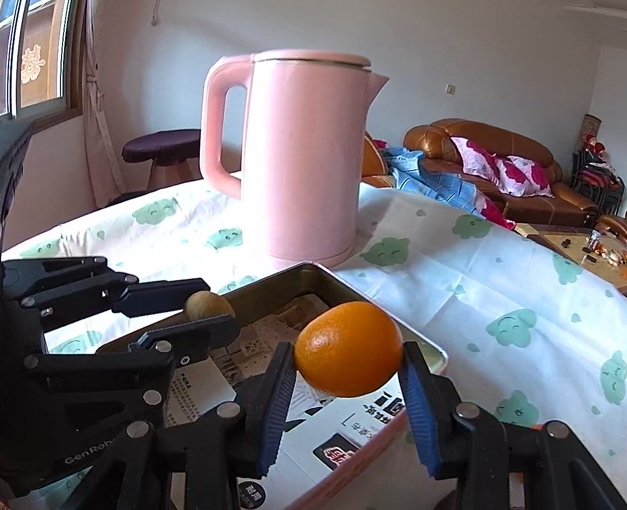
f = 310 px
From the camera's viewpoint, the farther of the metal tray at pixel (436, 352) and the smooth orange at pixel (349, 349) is the metal tray.
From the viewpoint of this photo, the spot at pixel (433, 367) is 19 cm away.
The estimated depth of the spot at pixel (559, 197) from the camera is 243 cm.
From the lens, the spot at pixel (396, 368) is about 10 cm away.
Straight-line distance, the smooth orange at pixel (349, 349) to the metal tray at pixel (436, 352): 12 cm.
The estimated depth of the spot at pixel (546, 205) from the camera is 213 cm.
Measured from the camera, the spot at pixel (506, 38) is 212 cm away.
